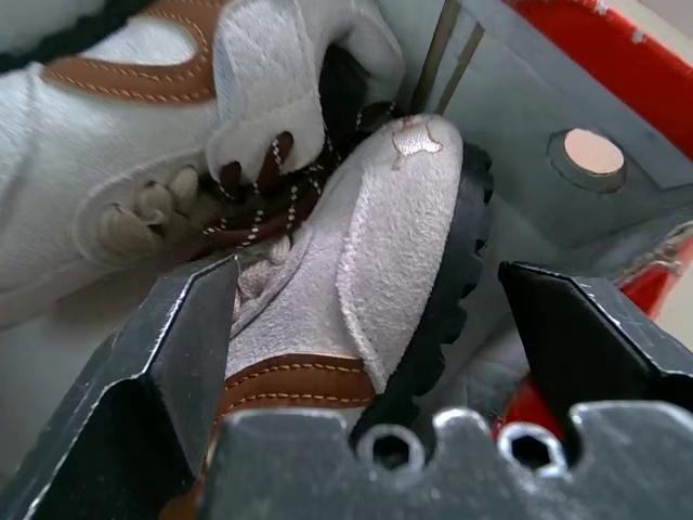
the point at (323, 231) distance from viewpoint ... 4.5 in
distance camera to the point at (552, 334) ... 3.2 in
distance from camera to the point at (120, 397) ... 2.2 in
point-to-point distance the point at (416, 267)–the point at (552, 334) ... 1.3 in
Euclidean the point at (323, 241)–the point at (607, 336) ... 2.6 in
the point at (416, 267) range from camera ... 4.0 in
point-to-point distance the point at (323, 231)–the point at (185, 476) ... 2.6 in
farther item, the point at (323, 241) vs the point at (607, 336) ... the point at (323, 241)
